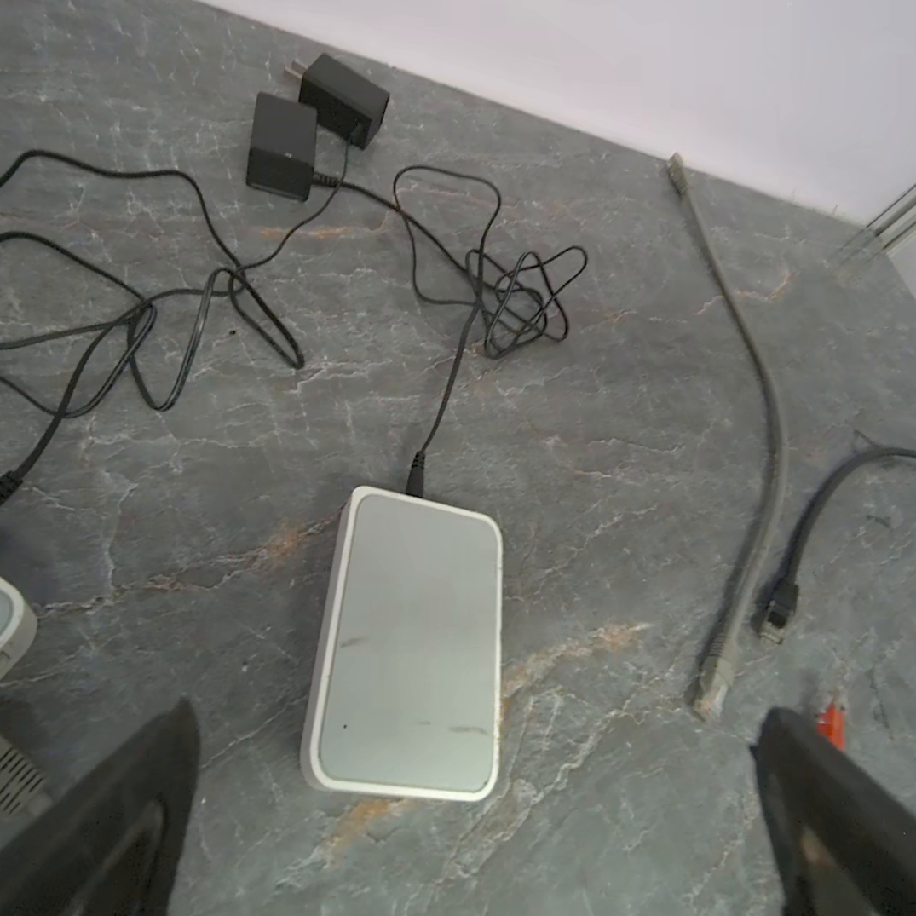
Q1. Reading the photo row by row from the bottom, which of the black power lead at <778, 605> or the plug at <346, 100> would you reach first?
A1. the black power lead

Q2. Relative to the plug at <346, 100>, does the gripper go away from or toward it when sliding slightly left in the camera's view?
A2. toward

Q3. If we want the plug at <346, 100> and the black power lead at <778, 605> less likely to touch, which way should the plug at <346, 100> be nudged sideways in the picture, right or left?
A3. left

